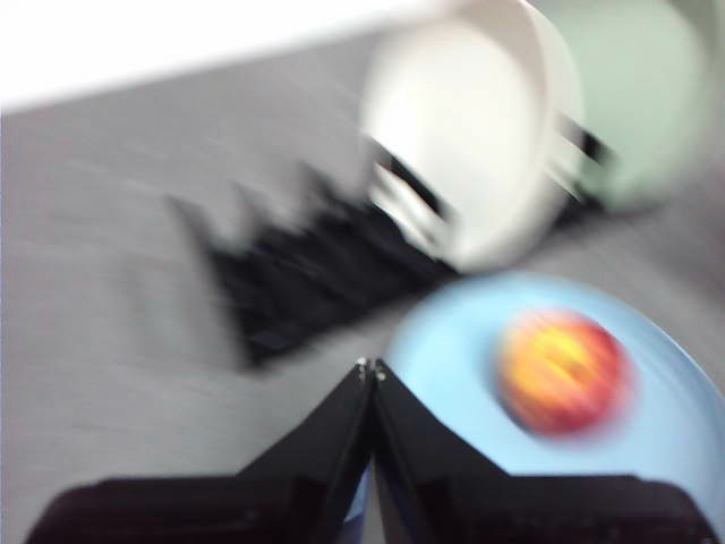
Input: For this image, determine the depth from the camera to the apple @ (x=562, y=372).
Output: 288 millimeters.
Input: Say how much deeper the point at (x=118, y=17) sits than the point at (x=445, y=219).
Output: 276 millimeters.
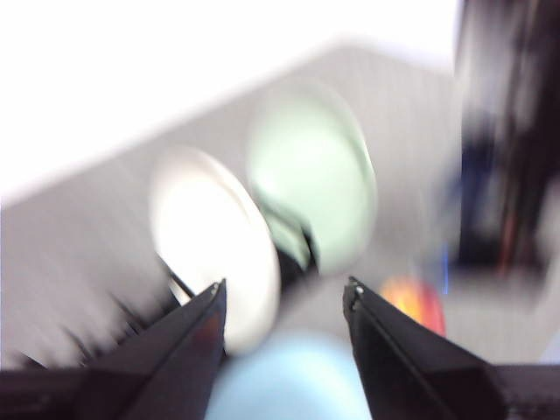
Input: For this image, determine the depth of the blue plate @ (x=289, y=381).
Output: 433 millimeters.
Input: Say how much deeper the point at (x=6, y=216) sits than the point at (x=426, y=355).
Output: 594 millimeters.
